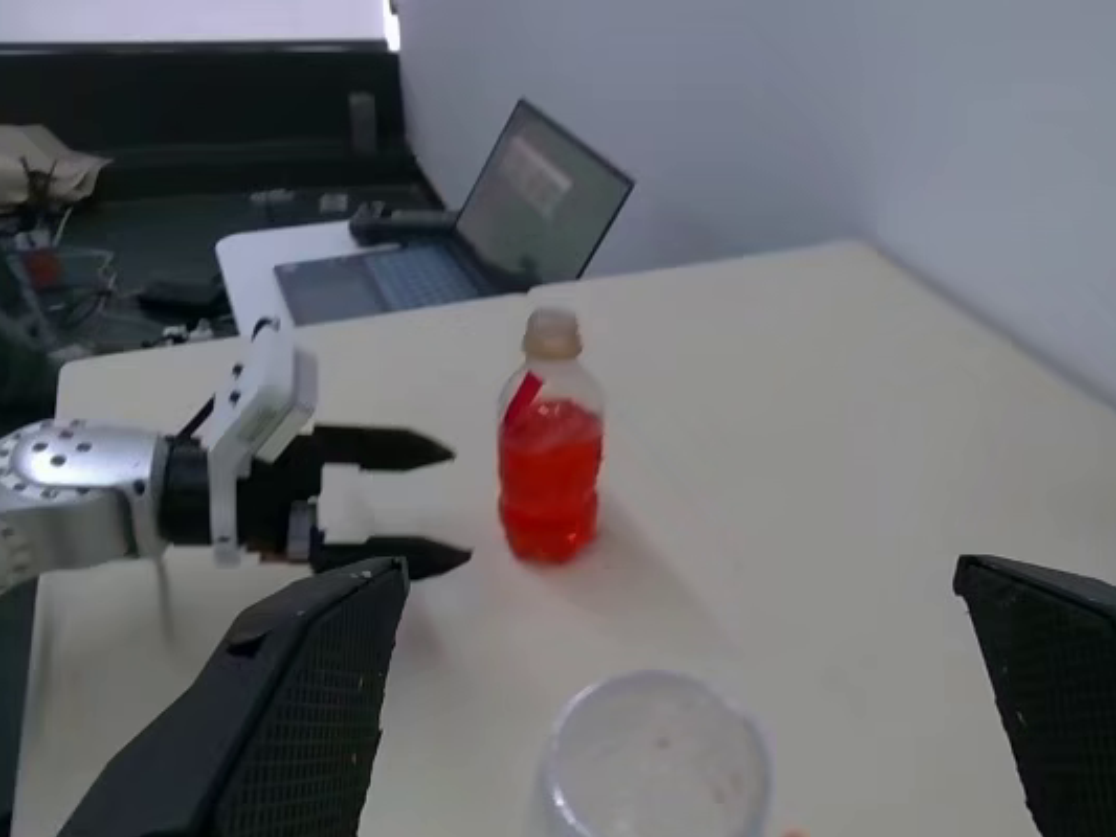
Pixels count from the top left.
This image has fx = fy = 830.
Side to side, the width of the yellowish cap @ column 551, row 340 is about 2.8 cm.
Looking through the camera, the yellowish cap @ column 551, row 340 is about 42.3 cm away.
